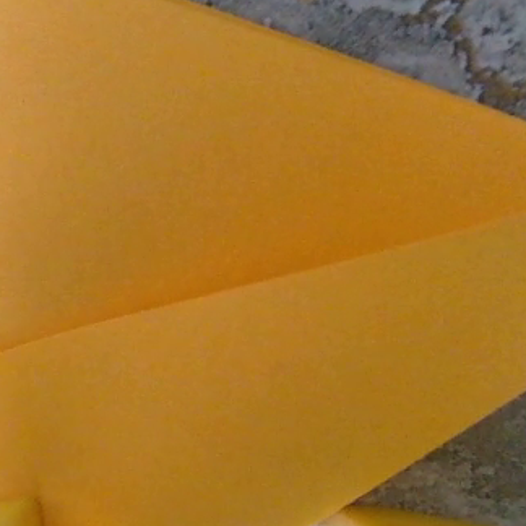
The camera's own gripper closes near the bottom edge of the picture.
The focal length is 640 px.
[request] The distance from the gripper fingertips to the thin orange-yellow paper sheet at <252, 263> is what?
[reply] 4.3 centimetres.
